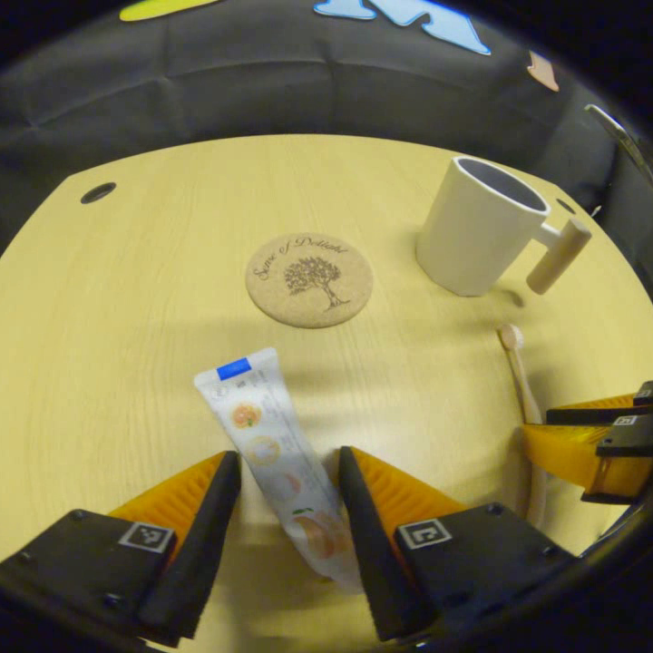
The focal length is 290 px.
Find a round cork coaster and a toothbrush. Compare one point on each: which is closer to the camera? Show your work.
Round cork coaster: at (307, 275), depth ~ 21.8 cm
Toothbrush: at (512, 338), depth ~ 18.1 cm
Depths: 18.1 < 21.8
Answer: toothbrush
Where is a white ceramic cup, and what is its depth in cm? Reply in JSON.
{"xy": [488, 209], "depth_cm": 13.1}
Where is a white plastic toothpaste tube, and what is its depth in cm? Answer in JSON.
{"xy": [242, 386], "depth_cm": 16.6}
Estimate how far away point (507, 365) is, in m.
0.177
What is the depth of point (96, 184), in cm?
33.7
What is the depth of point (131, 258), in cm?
23.6
